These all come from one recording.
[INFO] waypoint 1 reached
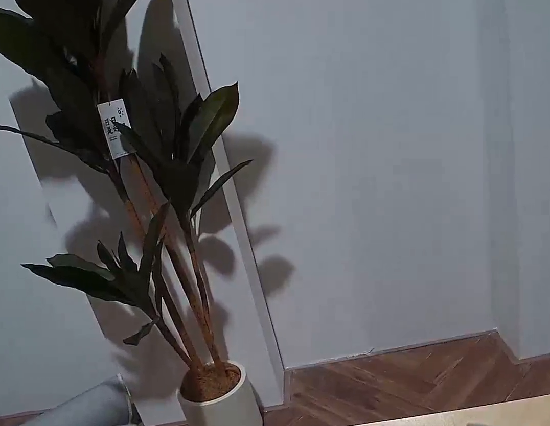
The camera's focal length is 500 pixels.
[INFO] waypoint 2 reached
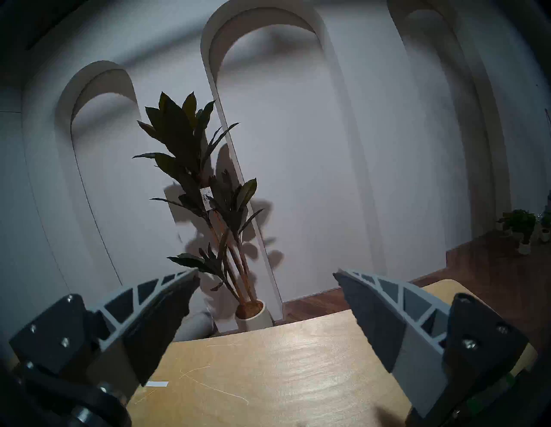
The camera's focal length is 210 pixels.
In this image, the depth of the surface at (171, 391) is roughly 1 ft.
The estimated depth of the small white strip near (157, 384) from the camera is 1 ft.
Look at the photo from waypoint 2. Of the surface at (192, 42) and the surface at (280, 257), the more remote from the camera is the surface at (280, 257).
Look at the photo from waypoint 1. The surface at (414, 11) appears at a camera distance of 5 ft.
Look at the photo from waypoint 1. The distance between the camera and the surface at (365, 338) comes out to 6 ft.
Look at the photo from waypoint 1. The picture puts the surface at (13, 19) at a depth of 3 ft.
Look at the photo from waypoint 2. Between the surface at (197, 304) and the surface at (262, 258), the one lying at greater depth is the surface at (197, 304).
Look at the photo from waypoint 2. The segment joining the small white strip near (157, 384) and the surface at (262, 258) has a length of 4 ft.
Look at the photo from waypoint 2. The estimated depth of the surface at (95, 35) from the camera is 4 ft.
